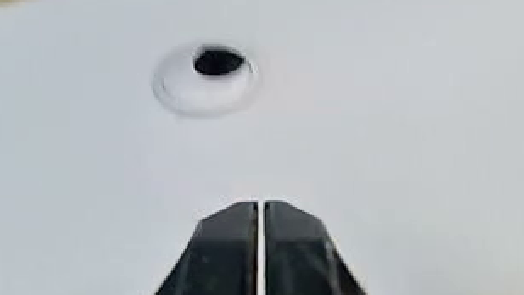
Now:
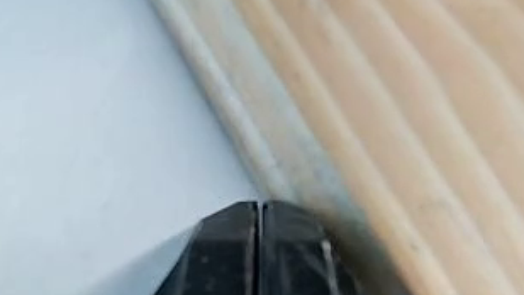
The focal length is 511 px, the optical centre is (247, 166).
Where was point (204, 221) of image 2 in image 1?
on the gripper
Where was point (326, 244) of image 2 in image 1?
on the gripper
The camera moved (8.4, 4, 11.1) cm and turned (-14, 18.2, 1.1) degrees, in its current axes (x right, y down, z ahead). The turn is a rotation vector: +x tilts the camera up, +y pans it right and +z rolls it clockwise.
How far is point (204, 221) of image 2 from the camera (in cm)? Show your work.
Match in image 1: it moves with the camera, so can't triangulate
Depth by eye: about 9.6 cm
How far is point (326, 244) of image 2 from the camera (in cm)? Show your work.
Match in image 1: it moves with the camera, so can't triangulate
Depth by eye: about 8.0 cm
